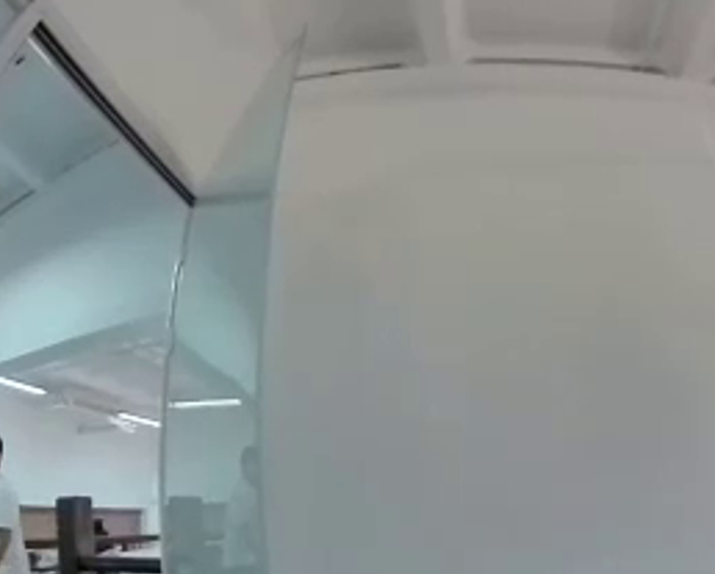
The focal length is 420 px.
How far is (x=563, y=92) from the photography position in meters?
1.96

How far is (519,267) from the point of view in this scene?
4.887 ft

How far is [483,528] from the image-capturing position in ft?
3.56

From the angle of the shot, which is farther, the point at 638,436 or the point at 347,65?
the point at 347,65

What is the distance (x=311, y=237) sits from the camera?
180.3 centimetres

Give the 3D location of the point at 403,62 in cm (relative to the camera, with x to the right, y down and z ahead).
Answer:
(20.1, -125.5, 232.0)

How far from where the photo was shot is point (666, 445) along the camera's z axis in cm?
102.8

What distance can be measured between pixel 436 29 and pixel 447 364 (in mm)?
1737

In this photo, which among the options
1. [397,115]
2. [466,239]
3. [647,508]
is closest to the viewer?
[647,508]

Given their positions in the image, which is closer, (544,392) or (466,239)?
(544,392)

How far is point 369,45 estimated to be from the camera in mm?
2413

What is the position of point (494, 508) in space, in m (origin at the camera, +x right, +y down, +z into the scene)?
(0.405, 0.678, 1.104)

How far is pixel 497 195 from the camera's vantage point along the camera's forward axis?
5.523 ft

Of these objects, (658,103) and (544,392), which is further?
(658,103)

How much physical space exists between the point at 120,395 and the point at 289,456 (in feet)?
10.55

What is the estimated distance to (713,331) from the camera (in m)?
1.16

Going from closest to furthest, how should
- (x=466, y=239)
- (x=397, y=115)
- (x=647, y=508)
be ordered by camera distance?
(x=647, y=508), (x=466, y=239), (x=397, y=115)

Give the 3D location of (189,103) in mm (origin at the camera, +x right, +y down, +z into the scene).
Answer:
(-633, -690, 1601)

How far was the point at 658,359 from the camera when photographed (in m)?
1.18

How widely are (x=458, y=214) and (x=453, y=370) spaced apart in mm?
658

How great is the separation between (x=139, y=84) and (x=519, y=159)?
1441 mm

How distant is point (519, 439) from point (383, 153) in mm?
1392

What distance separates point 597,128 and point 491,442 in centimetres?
156.1
